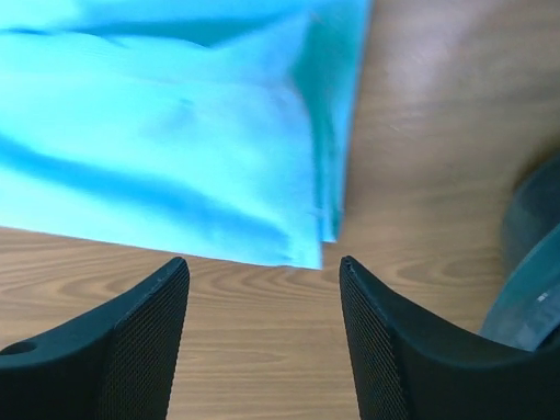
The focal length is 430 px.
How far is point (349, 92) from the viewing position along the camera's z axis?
0.573 ft

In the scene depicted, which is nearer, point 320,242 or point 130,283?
point 320,242

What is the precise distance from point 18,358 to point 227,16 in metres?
0.139

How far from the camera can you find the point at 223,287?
0.260 metres

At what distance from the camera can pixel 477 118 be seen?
0.579 ft

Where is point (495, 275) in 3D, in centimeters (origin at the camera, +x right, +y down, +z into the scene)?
(11.5, 3.5, 22.8)

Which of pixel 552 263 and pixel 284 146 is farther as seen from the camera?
pixel 284 146

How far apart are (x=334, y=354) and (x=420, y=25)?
0.210m

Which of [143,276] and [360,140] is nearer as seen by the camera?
[360,140]

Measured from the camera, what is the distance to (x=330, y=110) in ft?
0.588

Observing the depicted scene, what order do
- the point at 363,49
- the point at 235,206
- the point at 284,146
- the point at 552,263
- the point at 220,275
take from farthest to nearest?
the point at 220,275
the point at 235,206
the point at 284,146
the point at 363,49
the point at 552,263

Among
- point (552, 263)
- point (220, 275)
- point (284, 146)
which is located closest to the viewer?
point (552, 263)

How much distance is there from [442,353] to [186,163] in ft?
0.529

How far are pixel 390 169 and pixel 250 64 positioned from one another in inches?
3.09

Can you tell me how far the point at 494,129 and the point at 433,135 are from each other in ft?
0.081

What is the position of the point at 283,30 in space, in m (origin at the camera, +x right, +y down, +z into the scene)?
(0.001, -0.067, 0.161)

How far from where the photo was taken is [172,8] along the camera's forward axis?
0.537 feet

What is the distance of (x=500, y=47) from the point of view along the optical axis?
0.520 ft

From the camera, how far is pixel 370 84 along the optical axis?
173mm

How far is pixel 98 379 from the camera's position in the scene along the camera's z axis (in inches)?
2.98

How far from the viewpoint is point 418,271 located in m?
0.233

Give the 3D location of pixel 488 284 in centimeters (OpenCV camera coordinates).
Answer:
(11.3, 4.0, 23.2)
